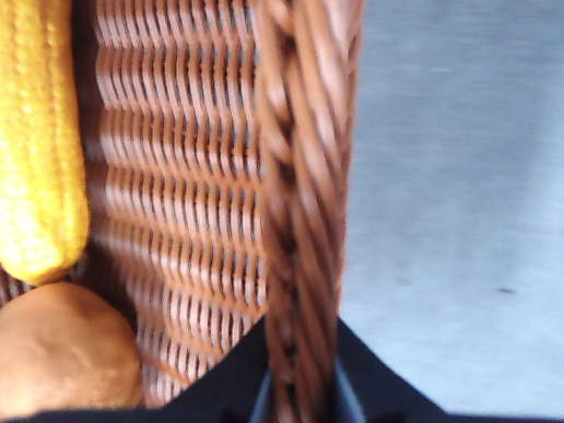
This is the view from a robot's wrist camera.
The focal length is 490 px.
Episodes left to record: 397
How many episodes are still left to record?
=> 397 episodes
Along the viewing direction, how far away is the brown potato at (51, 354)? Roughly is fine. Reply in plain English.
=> About 0.19 m from the camera.
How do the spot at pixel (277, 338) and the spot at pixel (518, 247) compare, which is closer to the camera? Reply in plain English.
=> The spot at pixel (277, 338) is nearer the lens.
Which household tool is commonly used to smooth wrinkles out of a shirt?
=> An iron
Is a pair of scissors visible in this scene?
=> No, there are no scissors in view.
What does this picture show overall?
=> A close-up of a brown woven basket holding a yellow corn cob and a rounded brown item, beside a grey surface, with dark gripper parts at the bottom edge.
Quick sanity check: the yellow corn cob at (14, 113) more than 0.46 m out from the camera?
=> No
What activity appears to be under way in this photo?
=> A gripper seems to be taking hold of the rim of a woven basket.
